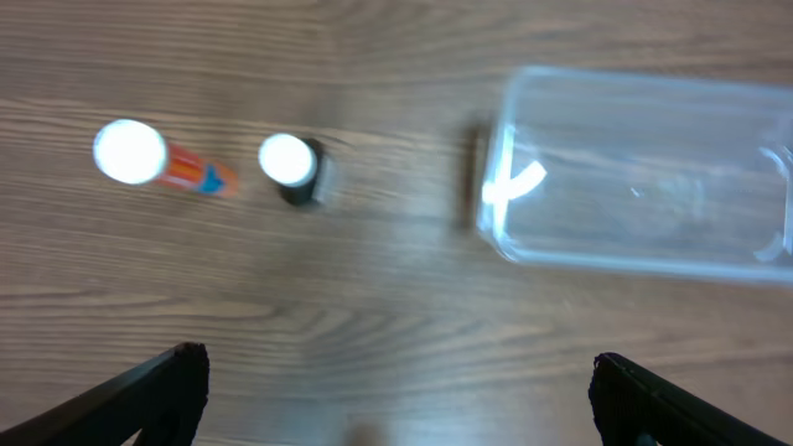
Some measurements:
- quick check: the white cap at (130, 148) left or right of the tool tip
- Left.
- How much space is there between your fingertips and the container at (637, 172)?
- 0.361 m.
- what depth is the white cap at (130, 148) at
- 0.219 m.
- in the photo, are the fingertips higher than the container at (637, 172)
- No.
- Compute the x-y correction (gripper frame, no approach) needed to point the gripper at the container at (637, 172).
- Right by 0.221 m, down by 0.047 m.
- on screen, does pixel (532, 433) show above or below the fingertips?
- Below.
